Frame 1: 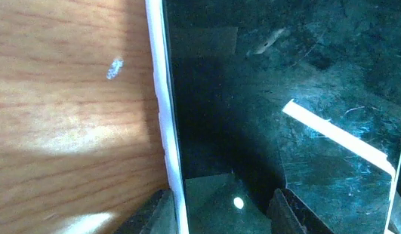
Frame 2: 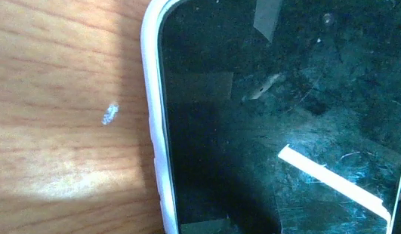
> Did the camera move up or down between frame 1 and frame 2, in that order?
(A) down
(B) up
(B)
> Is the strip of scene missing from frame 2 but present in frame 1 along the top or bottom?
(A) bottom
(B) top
(A)
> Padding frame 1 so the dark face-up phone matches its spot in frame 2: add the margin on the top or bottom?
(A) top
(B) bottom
(A)
